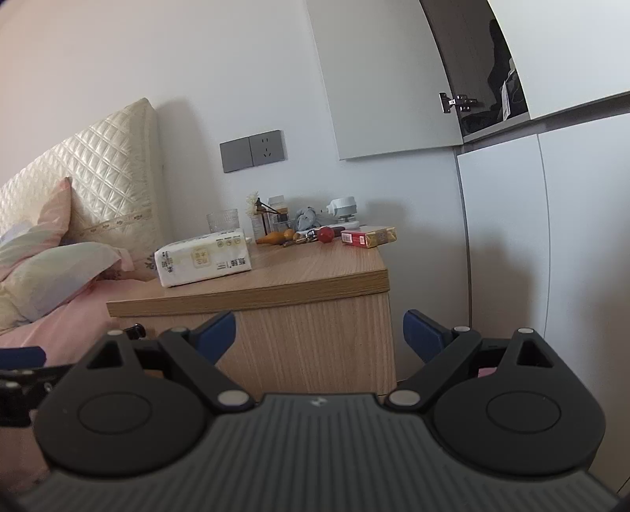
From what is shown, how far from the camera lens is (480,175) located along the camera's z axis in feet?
2.06

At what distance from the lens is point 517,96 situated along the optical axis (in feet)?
1.52

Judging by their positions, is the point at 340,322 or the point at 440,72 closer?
the point at 340,322

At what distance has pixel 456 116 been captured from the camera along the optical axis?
0.70 meters

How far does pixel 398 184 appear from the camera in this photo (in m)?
0.76

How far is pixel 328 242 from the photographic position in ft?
1.77

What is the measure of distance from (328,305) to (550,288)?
43.1 centimetres

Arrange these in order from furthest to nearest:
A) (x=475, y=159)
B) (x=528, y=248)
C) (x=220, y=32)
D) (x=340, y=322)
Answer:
(x=220, y=32) > (x=475, y=159) > (x=528, y=248) > (x=340, y=322)

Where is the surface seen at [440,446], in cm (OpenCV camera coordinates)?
(2.2, 3.7, 4.1)

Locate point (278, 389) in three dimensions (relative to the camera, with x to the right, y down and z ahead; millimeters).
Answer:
(-54, 190, 347)

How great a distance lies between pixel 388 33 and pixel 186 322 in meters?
0.86

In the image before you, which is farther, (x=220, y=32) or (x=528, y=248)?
(x=220, y=32)

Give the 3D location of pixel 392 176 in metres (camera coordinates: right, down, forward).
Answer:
(0.196, -0.182, 0.760)

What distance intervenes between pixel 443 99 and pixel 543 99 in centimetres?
39.8

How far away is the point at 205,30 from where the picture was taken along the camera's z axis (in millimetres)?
688

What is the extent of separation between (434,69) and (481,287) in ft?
2.06

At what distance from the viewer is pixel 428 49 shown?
0.66 meters

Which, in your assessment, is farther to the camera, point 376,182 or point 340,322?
point 376,182

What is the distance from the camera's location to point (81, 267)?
0.44 m

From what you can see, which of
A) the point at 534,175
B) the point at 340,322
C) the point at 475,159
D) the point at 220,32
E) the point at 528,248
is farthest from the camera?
the point at 220,32

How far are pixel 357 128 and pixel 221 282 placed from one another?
0.55 m

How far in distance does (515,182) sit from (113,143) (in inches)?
38.92

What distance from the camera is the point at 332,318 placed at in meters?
0.32
